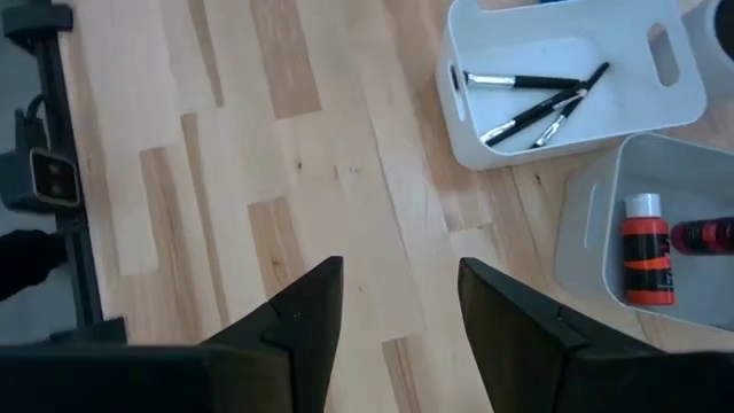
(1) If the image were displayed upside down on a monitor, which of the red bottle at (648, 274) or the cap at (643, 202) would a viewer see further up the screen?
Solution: The red bottle.
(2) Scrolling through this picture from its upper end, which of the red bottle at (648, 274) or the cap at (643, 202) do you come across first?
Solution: The cap.
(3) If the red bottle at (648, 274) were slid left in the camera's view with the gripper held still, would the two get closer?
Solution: Yes.
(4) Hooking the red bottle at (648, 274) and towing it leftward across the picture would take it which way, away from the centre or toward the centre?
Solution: Toward the centre.
